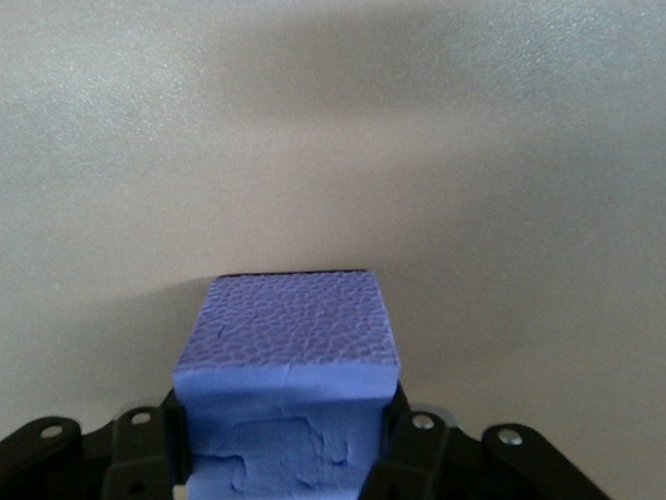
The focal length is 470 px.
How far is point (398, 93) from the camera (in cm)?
16.0
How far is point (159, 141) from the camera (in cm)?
16.1
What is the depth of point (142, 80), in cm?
15.5
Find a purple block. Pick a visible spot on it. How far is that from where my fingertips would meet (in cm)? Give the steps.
Where the fingertips would meet: pixel (292, 392), depth ≈ 16.4 cm
Purple block: pixel (287, 367), depth ≈ 12.0 cm
Forward = object depth - fingertip depth = 12.0 - 16.4 = -4.4 cm
Right of the fingertips ≈ 0.1 cm
Down from the fingertips ≈ -2.3 cm
Distance = sqrt(forward^2 + right^2 + down^2) = sqrt((-4.4)^2 + 0.1^2 + (-2.3)^2) = 5.0 cm
